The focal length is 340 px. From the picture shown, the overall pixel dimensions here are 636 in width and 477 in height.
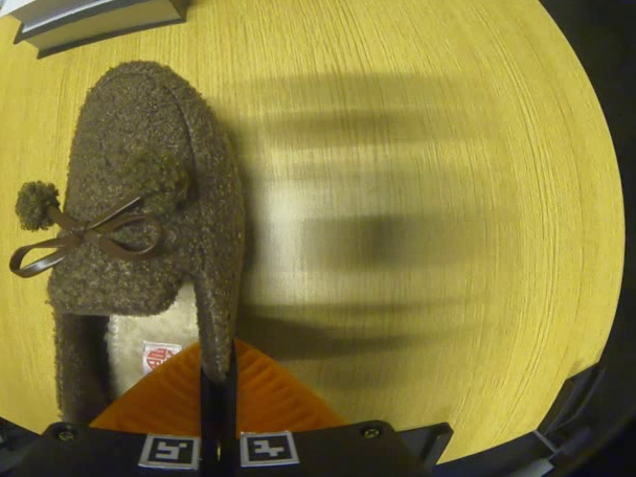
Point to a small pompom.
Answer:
(39, 205)

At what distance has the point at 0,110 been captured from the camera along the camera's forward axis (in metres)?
0.21

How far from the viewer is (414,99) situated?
0.713 ft

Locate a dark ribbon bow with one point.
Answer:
[85, 235]

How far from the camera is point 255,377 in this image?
114mm

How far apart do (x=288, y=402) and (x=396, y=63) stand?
24.4cm

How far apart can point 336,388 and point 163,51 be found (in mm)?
319

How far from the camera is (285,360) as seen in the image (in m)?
0.22

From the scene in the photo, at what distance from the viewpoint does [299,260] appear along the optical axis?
0.21 metres

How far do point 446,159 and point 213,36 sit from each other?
204 mm

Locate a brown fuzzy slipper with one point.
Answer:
(149,207)

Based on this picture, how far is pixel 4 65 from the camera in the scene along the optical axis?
208mm

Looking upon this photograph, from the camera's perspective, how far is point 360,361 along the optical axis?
21.8 cm

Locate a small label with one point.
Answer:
(161,358)

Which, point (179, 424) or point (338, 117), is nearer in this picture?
point (179, 424)

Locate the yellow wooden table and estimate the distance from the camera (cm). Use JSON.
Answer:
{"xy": [426, 134], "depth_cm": 21.7}

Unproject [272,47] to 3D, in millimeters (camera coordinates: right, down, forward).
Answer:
(-24, -161, 217)

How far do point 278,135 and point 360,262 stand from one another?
0.11 meters

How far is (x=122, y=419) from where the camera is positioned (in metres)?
0.07

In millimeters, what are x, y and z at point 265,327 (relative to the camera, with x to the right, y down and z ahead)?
(-31, 67, 215)

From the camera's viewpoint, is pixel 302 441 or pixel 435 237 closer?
pixel 302 441
